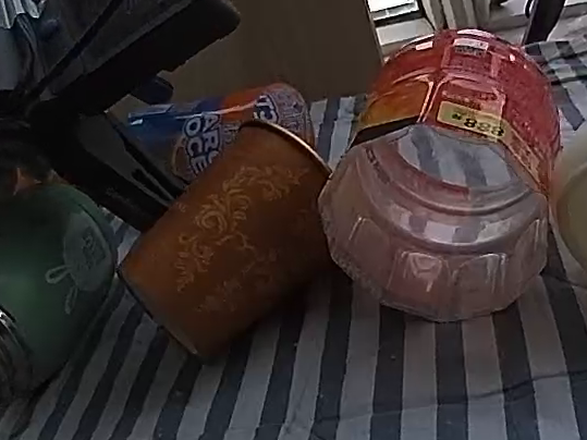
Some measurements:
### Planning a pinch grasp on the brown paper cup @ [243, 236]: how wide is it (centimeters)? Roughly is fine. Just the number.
6

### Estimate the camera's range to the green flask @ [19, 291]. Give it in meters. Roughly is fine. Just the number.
0.26

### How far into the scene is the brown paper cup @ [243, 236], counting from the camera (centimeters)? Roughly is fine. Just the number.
25

